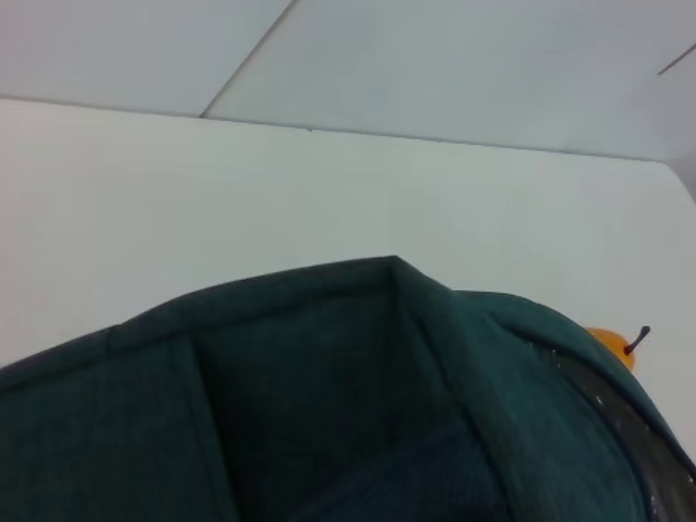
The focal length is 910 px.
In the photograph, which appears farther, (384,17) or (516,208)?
(516,208)

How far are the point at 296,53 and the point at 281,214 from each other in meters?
0.093

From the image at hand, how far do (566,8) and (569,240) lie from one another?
0.215 metres

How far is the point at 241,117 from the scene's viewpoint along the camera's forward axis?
0.545m

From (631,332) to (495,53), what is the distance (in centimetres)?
25.8

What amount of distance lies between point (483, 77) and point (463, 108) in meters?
0.036

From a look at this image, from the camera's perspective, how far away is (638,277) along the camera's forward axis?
76.8 centimetres

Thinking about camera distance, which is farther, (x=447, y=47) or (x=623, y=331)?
(x=623, y=331)

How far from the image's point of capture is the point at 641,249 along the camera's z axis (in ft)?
2.624

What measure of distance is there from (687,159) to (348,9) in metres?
0.568

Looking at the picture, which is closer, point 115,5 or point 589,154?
point 115,5

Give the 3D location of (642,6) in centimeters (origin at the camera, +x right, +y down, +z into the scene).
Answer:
(19.5, -16.8, 61.0)

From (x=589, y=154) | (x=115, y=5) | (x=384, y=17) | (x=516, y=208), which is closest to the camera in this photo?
(x=115, y=5)

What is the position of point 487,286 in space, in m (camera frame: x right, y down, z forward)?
(0.096, 0.017, 0.624)

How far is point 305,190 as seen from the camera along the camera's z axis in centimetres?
55.6

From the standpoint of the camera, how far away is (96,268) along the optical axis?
42.7 cm

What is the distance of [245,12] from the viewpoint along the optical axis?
45.6 centimetres

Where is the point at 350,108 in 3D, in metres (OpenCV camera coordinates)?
(0.001, -0.098, 0.584)

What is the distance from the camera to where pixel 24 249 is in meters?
0.408

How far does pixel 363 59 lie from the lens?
0.538 metres

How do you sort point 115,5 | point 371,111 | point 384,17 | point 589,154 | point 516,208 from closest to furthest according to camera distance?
point 115,5, point 384,17, point 371,111, point 516,208, point 589,154

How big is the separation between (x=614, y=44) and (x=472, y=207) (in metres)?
0.149

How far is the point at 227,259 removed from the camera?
0.484 meters
